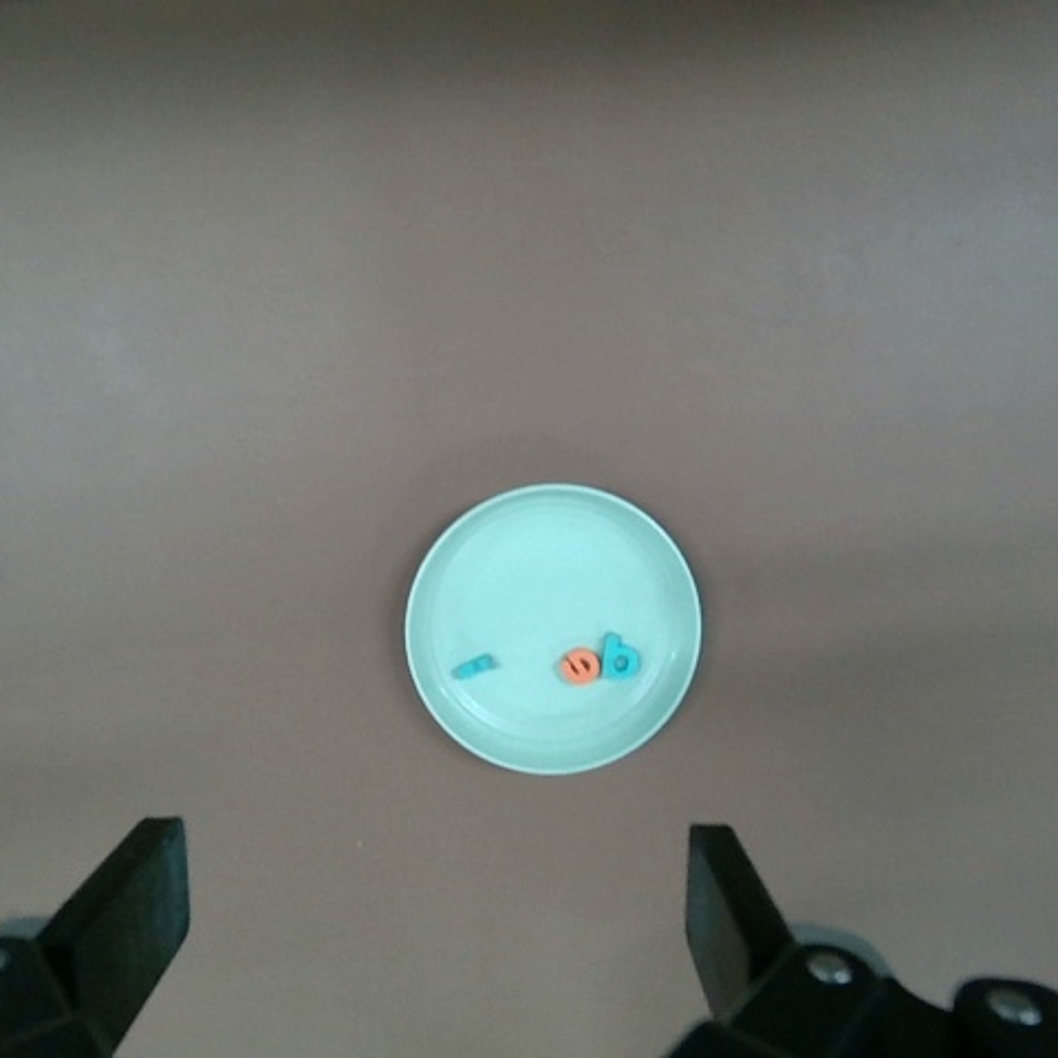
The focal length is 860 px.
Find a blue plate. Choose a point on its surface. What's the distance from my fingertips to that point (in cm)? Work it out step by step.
Where the fingertips would meet: pixel (445, 843), depth ≈ 16.4 cm
Blue plate: pixel (547, 571), depth ≈ 58.9 cm
Ahead = object depth - fingertip depth = 58.9 - 16.4 = 42.5 cm
Right of the fingertips ≈ 4.3 cm
Down from the fingertips ≈ -3.3 cm
Distance = √(ahead² + right² + down²) = √(42.5² + 4.3² + (-3.3)²) = 42.8 cm
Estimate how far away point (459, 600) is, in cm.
58.7
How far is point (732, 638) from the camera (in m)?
0.601
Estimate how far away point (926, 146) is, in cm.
56.4
